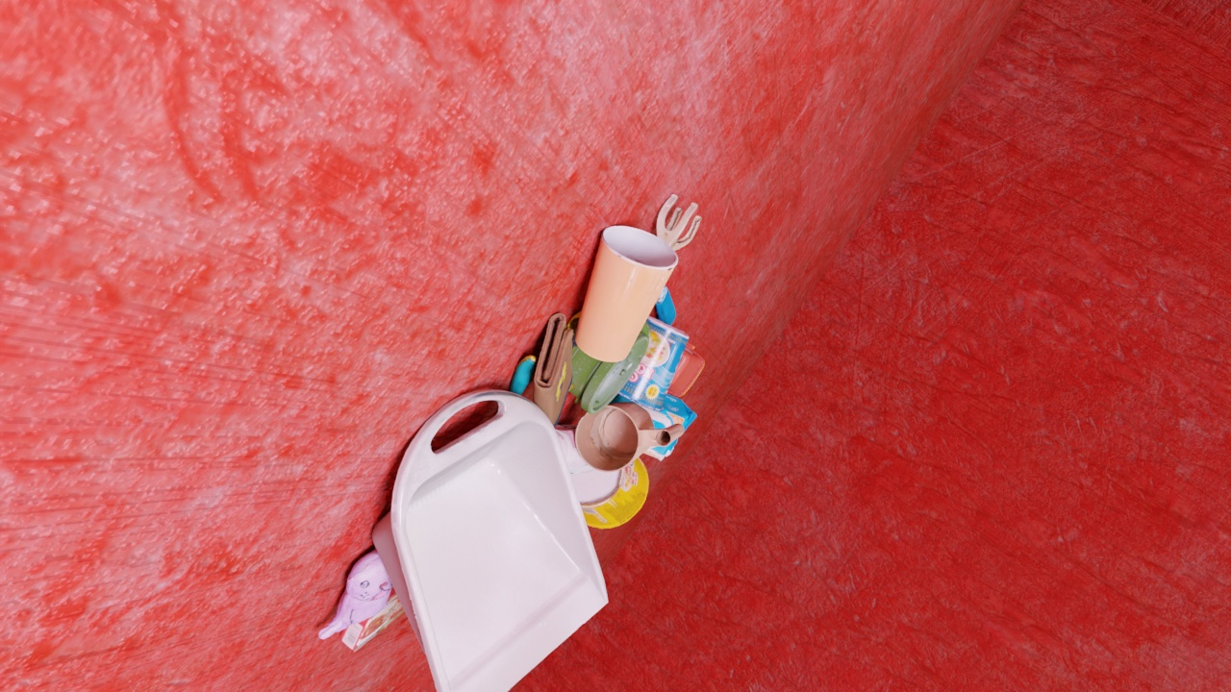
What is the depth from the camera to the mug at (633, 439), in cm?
114.3
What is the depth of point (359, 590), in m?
0.85
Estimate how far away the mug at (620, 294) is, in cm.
88.2
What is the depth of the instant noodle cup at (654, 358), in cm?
120.7
